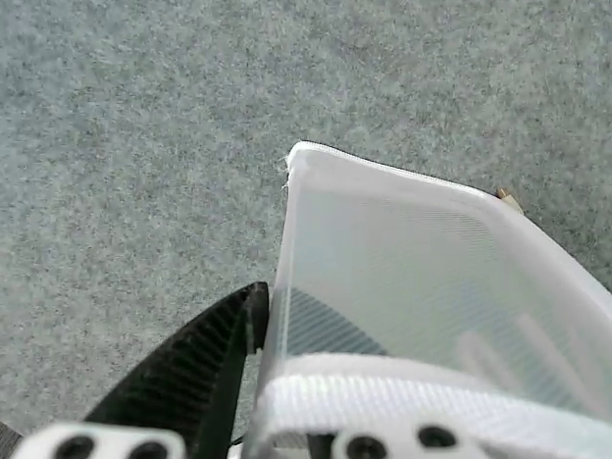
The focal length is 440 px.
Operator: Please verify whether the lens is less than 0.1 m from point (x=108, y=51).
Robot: no
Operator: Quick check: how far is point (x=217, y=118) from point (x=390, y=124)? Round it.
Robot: Best guess: 0.10 m.
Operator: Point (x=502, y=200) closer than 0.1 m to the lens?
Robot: no
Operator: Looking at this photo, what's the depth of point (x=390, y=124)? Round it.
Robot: Approximately 0.26 m.
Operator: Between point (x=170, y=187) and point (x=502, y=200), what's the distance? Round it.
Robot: Estimated: 0.19 m.
